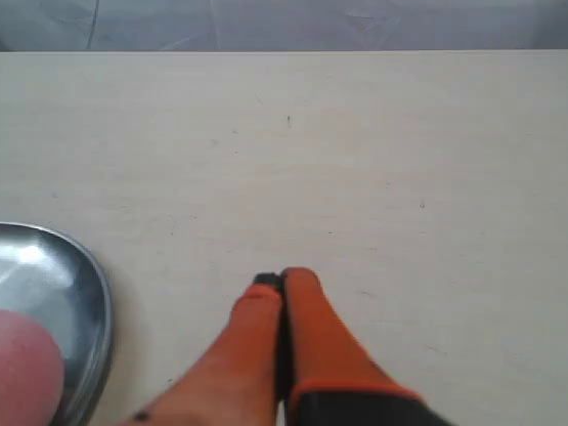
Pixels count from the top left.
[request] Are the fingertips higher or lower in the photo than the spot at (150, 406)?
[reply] higher
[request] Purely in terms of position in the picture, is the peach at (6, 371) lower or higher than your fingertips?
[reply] lower
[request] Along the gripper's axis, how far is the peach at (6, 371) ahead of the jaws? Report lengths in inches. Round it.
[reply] 4 in
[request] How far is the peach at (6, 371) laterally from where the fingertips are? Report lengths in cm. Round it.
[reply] 13 cm to the left
